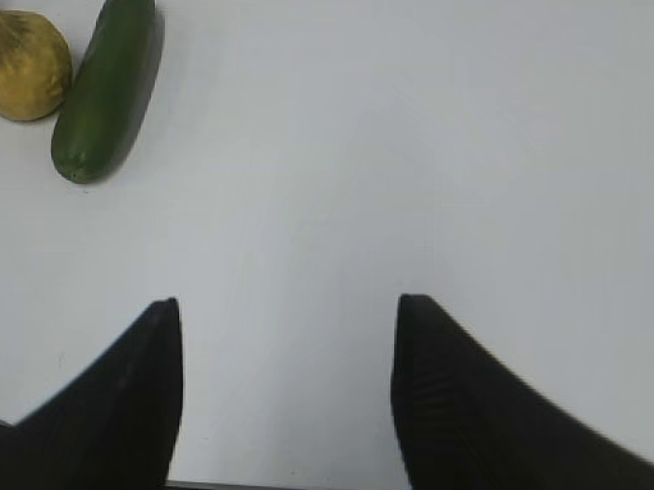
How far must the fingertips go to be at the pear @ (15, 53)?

34.5 centimeters

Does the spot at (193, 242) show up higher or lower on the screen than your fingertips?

Higher

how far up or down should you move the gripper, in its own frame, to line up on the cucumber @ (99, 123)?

Down by 4.1 centimeters

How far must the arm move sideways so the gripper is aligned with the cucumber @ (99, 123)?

Left by 11.2 centimeters

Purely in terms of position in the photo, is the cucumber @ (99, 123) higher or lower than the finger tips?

Higher

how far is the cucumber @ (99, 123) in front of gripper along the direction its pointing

28.2 centimeters

